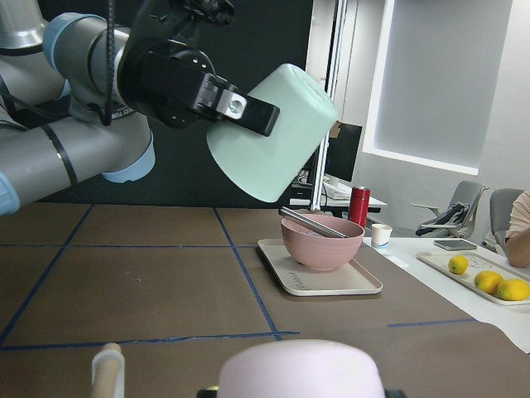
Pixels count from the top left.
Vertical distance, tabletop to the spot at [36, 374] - 0.0 cm
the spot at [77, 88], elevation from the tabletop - 35.1 cm
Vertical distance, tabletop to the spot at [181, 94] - 35.3 cm
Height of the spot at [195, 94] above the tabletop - 35.4 cm
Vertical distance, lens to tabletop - 34.4 cm
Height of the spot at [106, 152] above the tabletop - 28.5 cm
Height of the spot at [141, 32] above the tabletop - 40.4 cm
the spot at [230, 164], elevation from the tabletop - 29.5 cm
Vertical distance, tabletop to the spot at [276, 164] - 29.9 cm
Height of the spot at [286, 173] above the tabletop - 29.1 cm
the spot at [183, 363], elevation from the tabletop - 0.0 cm
